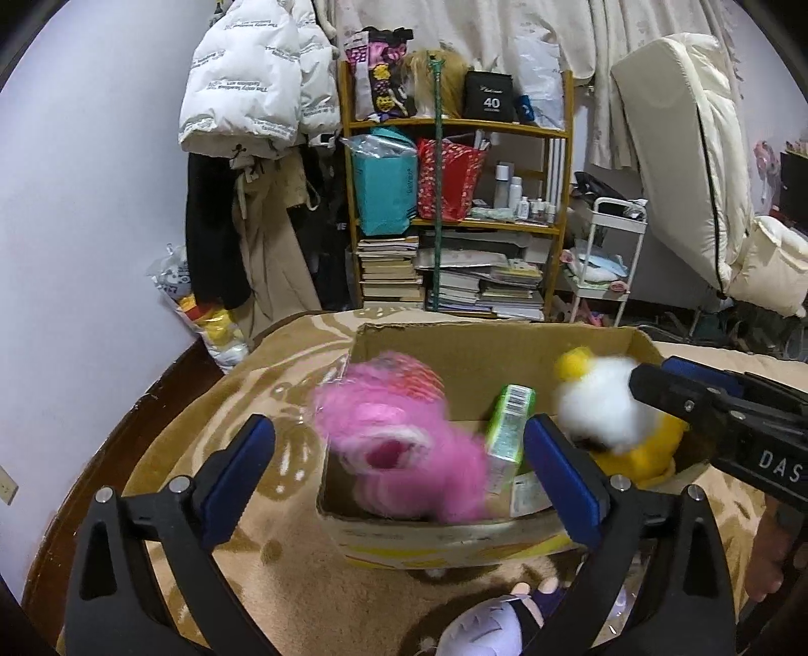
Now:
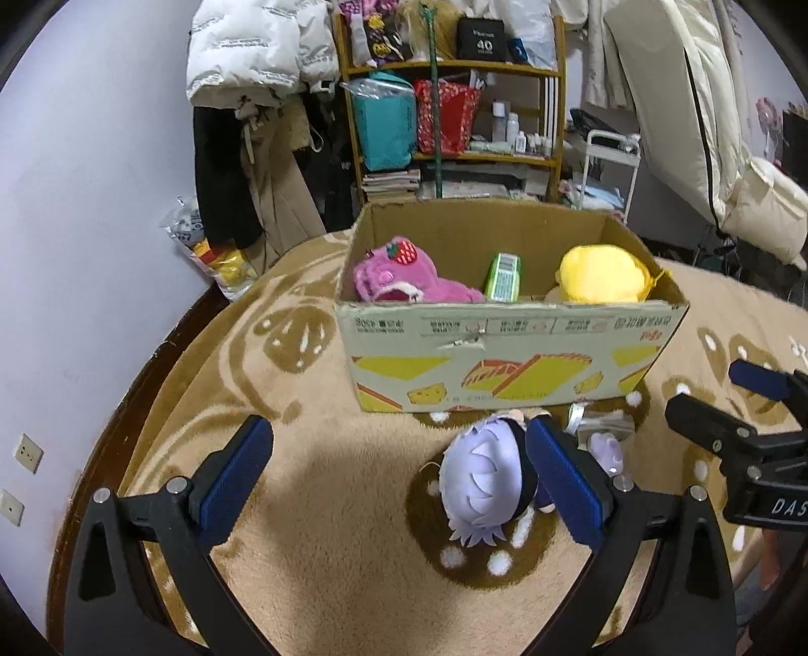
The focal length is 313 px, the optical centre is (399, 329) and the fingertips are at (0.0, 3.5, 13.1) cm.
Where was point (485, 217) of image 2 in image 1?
[499, 345]
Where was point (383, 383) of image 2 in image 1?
[375, 557]
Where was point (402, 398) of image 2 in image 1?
[396, 564]
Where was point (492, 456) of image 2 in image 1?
[494, 646]
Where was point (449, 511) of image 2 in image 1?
out of view
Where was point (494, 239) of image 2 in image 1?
[504, 366]
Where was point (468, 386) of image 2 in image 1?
[472, 558]
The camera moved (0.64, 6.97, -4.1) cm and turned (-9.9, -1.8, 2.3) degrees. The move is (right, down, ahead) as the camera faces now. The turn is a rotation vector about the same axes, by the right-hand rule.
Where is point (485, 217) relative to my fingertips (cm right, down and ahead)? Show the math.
Same point in image 1: (499, 345)
Lens distortion: too large to triangulate
Estimated depth ≈ 26.5 cm
Right of the camera ≈ 7.8 cm
Down from the camera ≈ -10.2 cm
Offset = (right, down, depth) − fingertips = (7.8, -10.2, 26.5) − (0.0, 3.5, 13.1) = (7.8, -13.7, 13.4) cm
Between the fingers? no
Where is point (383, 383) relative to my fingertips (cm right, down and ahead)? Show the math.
Same point in image 1: (375, 557)
Lens distortion: too large to triangulate
Estimated depth ≈ 20.7 cm
Right of the camera = (x − centre x) × depth / focal length = (383 − 399) × 20.7 / 313 = -1.1 cm
Down from the camera = (y − centre y) × depth / focal length = (383 − 329) × 20.7 / 313 = 3.6 cm
Offset = (right, down, depth) − fingertips = (-1.1, 3.6, 20.7) − (0.0, 3.5, 13.1) = (-1.1, 0.1, 7.6) cm
Between the fingers? no
